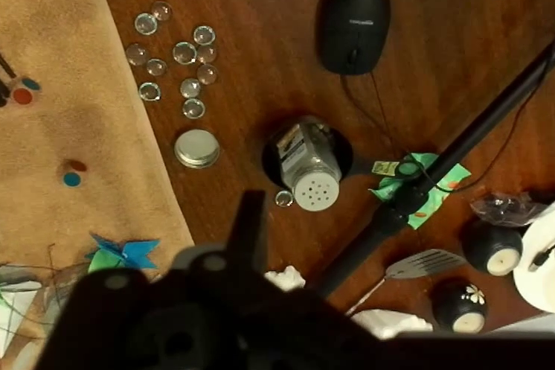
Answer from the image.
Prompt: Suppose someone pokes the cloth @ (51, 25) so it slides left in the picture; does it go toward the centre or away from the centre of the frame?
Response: away from the centre

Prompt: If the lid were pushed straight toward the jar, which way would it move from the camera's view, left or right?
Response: right

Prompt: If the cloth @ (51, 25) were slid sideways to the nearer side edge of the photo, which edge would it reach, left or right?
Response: left

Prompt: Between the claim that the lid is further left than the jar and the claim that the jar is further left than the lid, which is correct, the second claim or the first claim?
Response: the first claim

